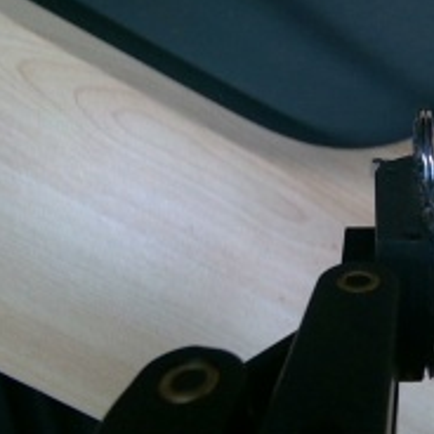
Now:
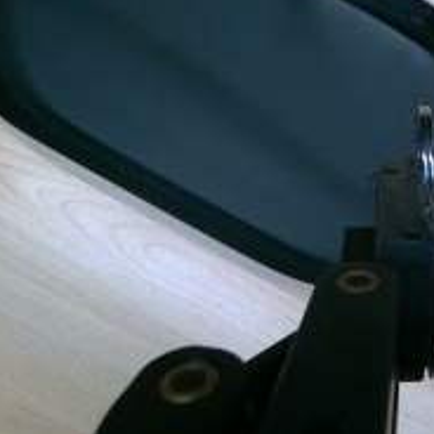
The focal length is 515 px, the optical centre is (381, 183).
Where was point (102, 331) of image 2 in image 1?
[68, 209]
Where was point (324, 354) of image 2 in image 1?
on the gripper
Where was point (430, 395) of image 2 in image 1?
out of view
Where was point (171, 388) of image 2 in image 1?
on the gripper
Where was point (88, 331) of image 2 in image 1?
[52, 209]
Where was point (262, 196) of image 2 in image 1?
[248, 56]
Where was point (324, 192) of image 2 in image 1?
[319, 51]
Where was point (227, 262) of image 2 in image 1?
[208, 132]
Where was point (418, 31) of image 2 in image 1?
out of view
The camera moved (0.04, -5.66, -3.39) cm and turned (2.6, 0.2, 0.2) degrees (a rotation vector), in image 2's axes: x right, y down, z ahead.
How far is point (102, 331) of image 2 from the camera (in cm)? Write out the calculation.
Same point in image 1: (68, 209)
Lens distortion: small
With the camera's turn undone = (68, 209) rotated by (-2.6, -0.2, -0.2) degrees = (65, 234)
Parallax in y = 234 - 331 = -97 px
Pixels from centre = 234 - 183 = 51 px
Depth = (focal length × move down - pixels from centre × move ahead) / parallax = (515 × (-5.66) - 51 × (-3.39)) / (-97) = (-2914.9 - (-172.89)) / (-97) = -2742.01 / (-97) = 28.3 cm
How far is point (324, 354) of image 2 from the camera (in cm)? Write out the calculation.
Same point in image 1: it moves with the camera, so can't triangulate
Estimated depth ≈ 5.9 cm
